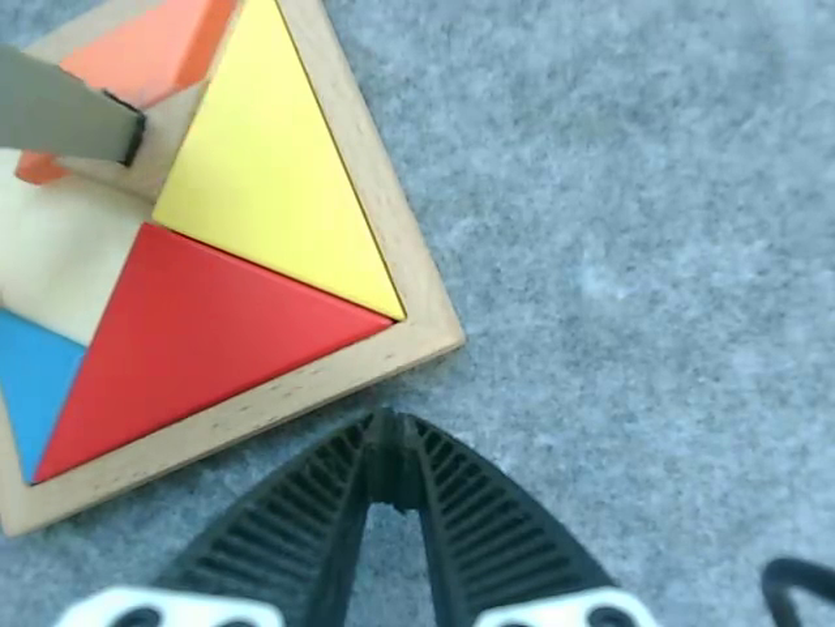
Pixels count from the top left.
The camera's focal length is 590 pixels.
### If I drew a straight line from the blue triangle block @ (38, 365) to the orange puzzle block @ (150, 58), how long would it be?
My estimate is 8.1 centimeters.

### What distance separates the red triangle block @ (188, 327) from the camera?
Roughly 13.8 centimeters from the viewpoint.

